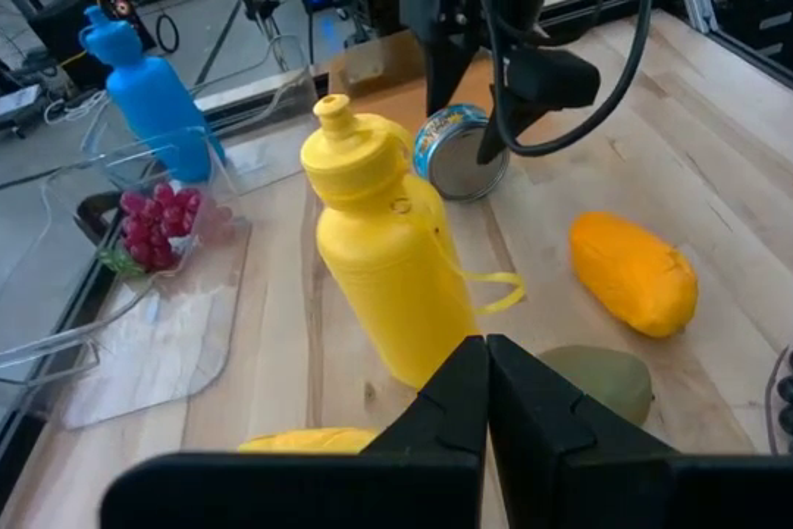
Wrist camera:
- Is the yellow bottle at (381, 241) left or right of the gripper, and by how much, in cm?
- 4.1 cm left
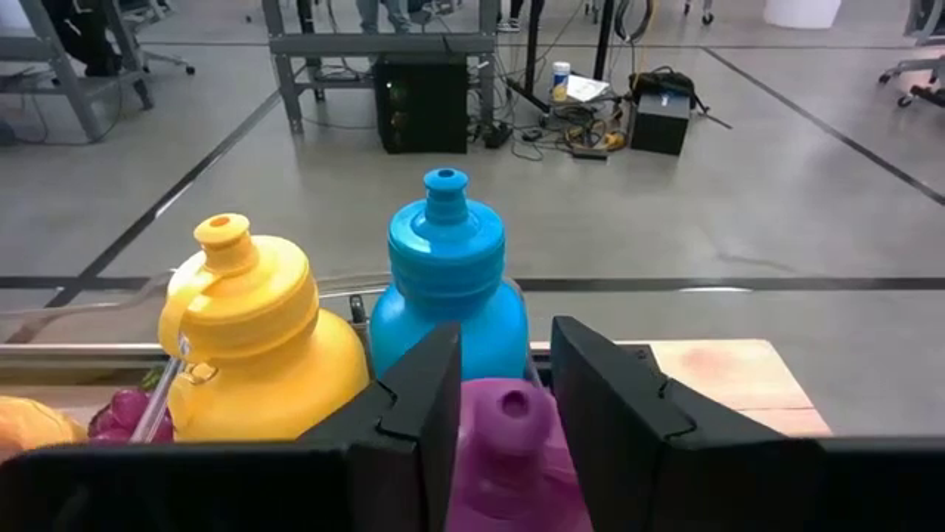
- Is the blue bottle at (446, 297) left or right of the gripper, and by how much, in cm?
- 2.0 cm left
